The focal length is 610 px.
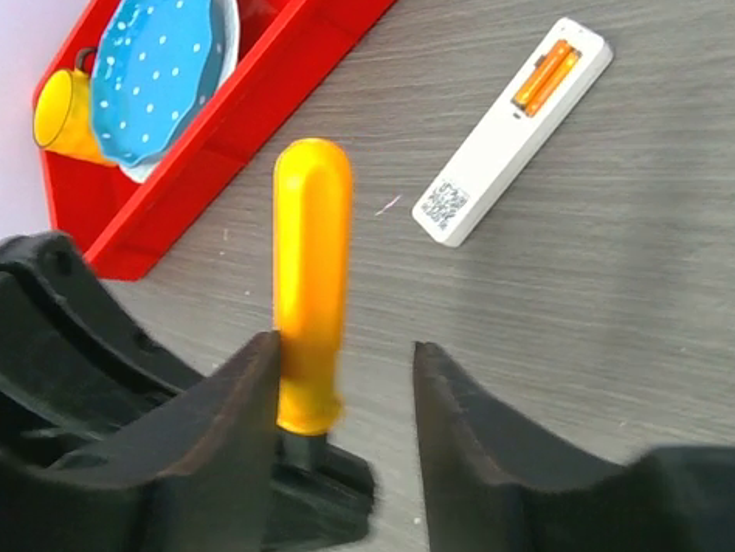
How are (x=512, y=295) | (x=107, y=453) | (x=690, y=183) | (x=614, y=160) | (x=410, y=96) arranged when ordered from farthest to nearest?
1. (x=410, y=96)
2. (x=512, y=295)
3. (x=614, y=160)
4. (x=690, y=183)
5. (x=107, y=453)

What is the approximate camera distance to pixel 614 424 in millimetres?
319

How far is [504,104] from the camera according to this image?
36.7 centimetres

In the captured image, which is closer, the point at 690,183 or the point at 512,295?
the point at 690,183

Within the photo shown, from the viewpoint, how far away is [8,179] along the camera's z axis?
2.288 feet

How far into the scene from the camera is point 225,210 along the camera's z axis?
56.0cm

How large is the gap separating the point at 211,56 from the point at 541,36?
0.278 m

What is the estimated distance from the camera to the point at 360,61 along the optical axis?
1.575 feet

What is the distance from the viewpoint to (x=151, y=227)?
0.556 metres

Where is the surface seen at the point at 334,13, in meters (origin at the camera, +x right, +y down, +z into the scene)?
(-0.024, -0.192, 0.441)

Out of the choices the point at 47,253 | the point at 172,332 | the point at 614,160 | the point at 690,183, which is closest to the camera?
the point at 47,253

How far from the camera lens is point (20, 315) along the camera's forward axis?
0.145m

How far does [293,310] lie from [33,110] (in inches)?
27.80

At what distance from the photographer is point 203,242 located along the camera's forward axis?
573 millimetres

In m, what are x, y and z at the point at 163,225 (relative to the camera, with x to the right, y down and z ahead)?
(-0.191, -0.047, 0.564)

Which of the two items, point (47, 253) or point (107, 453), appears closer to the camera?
point (107, 453)

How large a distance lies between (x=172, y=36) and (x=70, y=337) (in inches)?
19.16

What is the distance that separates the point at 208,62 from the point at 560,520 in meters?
0.530

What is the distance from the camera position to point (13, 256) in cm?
15.6

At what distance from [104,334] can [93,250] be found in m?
0.423

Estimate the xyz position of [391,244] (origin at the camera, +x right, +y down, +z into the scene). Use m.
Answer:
(0.017, -0.023, 0.432)

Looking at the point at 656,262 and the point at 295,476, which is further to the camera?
the point at 656,262

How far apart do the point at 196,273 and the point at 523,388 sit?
1.118 feet
